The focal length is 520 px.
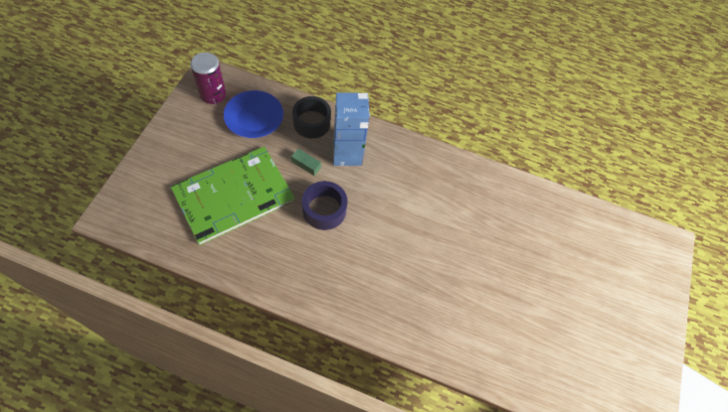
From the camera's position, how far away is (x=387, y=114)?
2.23 meters

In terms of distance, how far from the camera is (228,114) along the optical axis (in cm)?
129.0

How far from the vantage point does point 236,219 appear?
1.16 m

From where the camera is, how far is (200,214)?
1162 mm

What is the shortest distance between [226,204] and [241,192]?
44 mm

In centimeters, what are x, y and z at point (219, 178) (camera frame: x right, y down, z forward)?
(-33.6, -6.5, 120.9)

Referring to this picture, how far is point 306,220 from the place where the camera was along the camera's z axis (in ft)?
3.89

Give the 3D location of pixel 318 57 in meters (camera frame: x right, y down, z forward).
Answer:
(-0.204, -0.670, 2.341)

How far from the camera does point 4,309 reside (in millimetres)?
1725

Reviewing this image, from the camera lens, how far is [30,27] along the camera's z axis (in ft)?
7.49

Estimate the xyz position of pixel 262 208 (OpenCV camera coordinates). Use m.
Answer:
(-0.232, 0.007, 1.182)

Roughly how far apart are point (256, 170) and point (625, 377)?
36.33 inches

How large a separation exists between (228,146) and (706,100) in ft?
7.38

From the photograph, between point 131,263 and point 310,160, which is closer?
point 310,160

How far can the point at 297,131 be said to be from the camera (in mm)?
1295

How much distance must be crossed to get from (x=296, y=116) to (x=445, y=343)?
0.63 metres

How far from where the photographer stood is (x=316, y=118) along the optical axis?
132.7 cm

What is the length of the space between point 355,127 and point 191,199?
406mm

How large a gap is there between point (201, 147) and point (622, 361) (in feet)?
3.48

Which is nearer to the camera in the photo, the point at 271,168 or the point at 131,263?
the point at 271,168
